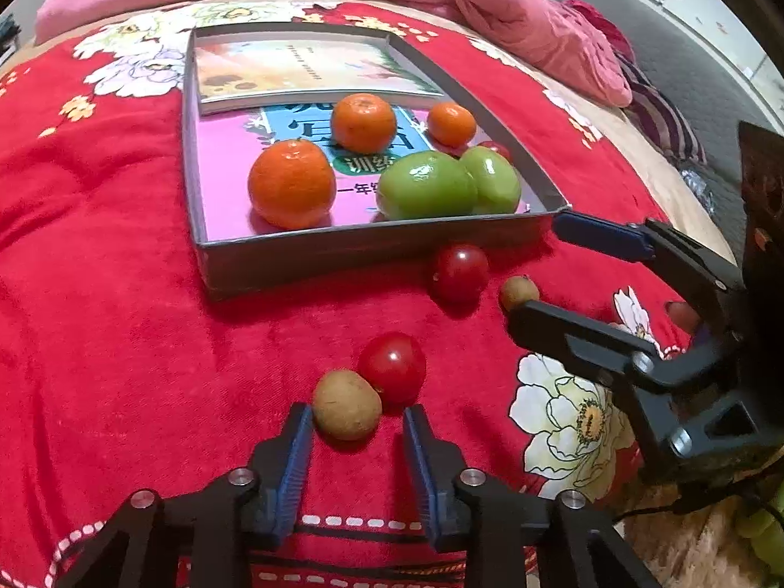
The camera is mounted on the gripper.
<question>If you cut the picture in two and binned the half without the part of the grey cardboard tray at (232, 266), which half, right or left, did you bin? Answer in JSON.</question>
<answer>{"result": "right"}</answer>
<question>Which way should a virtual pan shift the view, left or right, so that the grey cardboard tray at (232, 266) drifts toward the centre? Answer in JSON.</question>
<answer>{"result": "left"}</answer>
